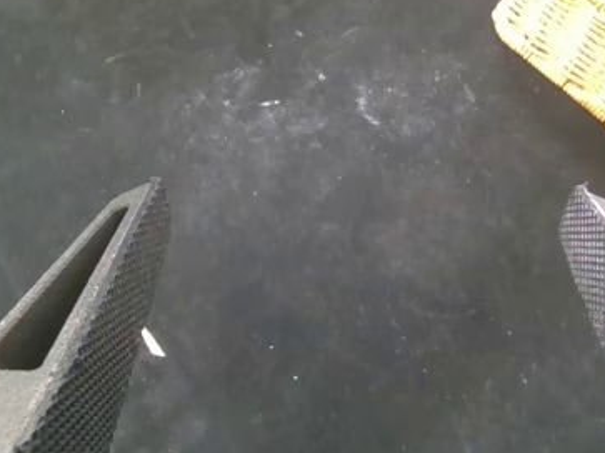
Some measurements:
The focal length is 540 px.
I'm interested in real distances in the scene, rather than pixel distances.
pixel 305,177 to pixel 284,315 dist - 7.9cm.
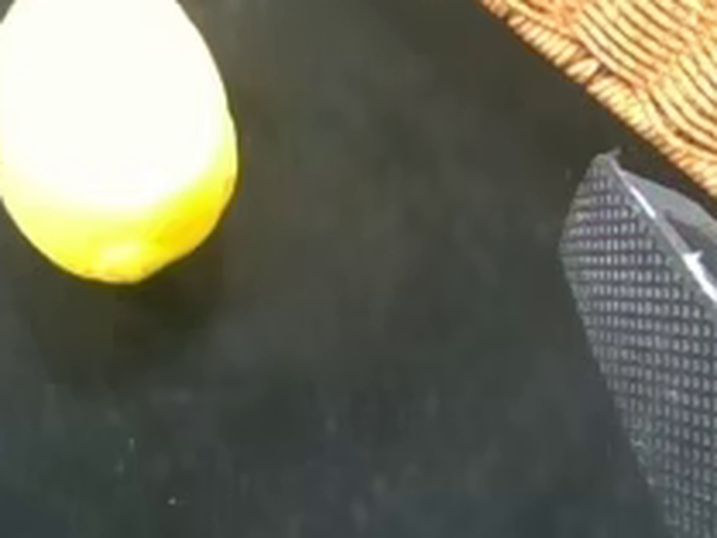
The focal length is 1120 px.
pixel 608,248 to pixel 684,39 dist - 20.6cm.
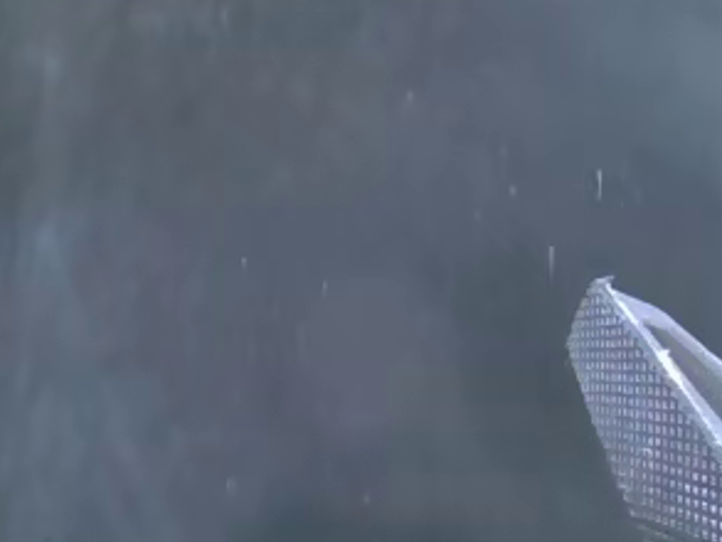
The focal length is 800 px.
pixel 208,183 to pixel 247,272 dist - 4.9cm.
